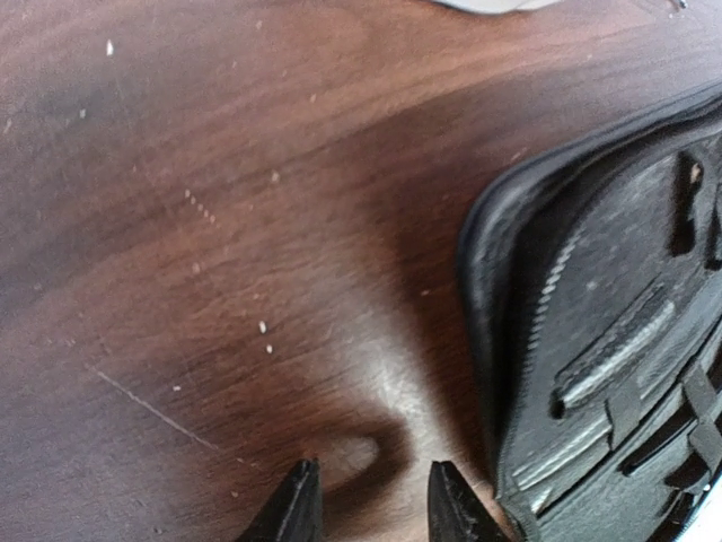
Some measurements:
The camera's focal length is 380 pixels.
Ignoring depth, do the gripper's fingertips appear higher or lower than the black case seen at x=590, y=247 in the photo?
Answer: Lower
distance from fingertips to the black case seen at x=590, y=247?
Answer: About 9.0 centimeters
